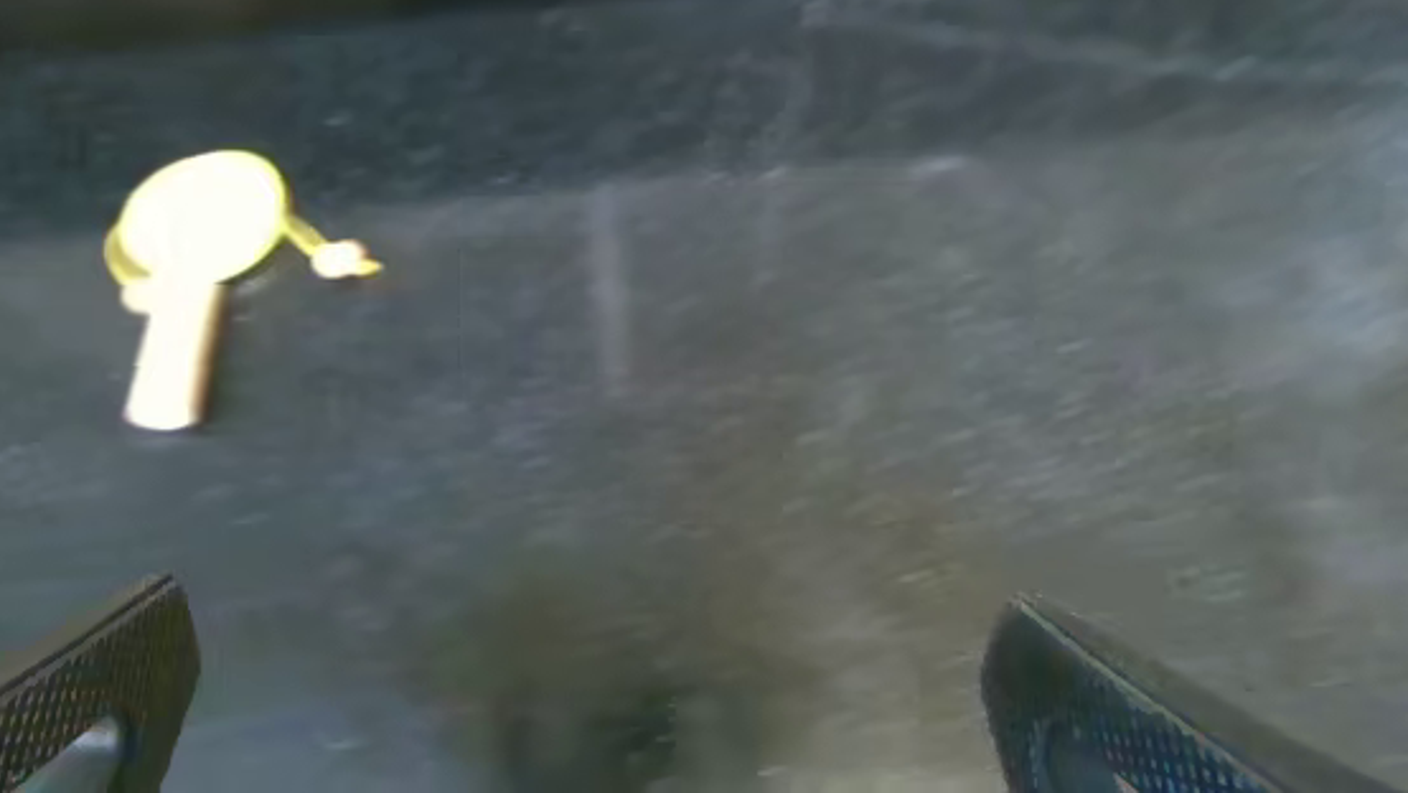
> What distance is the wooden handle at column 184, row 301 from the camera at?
261 mm
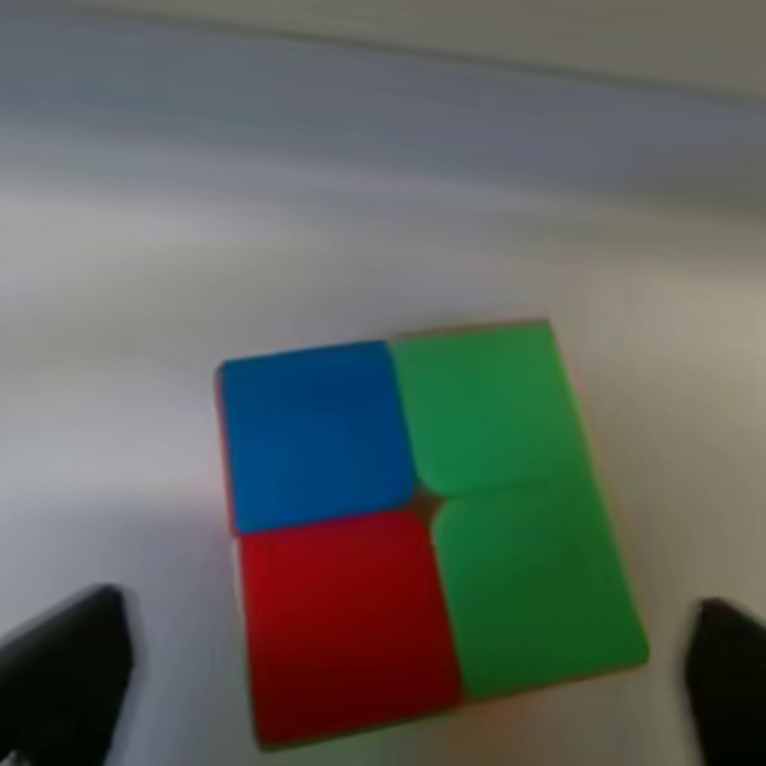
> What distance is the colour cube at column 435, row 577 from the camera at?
94 mm
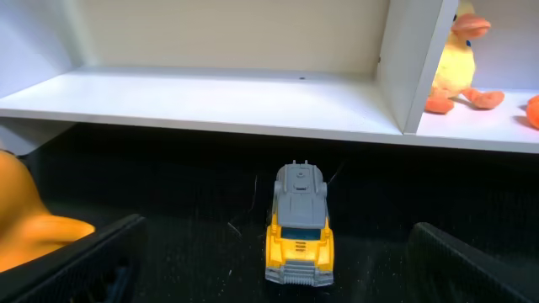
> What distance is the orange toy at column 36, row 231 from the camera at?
200 mm
